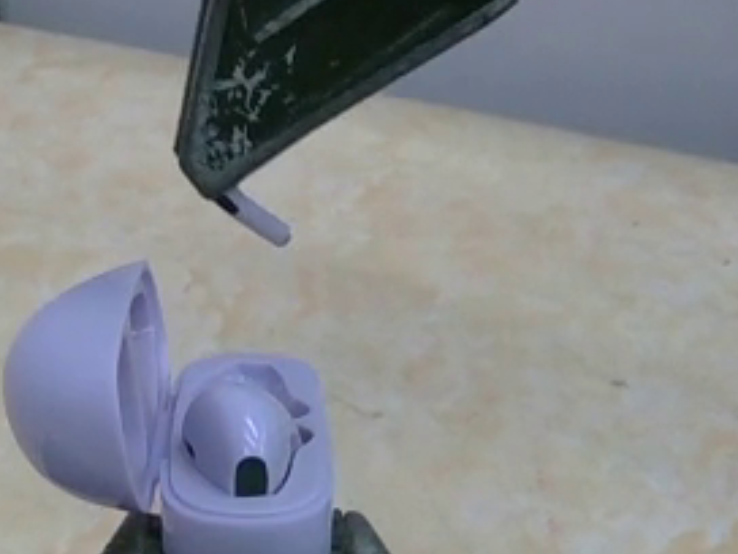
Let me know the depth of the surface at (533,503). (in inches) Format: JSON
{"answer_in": 16.9}
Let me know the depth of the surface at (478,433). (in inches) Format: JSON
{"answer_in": 18.3}
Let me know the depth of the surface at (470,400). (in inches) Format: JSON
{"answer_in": 19.0}
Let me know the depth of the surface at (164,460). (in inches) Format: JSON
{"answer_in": 4.8}
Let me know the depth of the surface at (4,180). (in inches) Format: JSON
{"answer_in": 24.8}
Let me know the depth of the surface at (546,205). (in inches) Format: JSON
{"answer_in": 26.0}
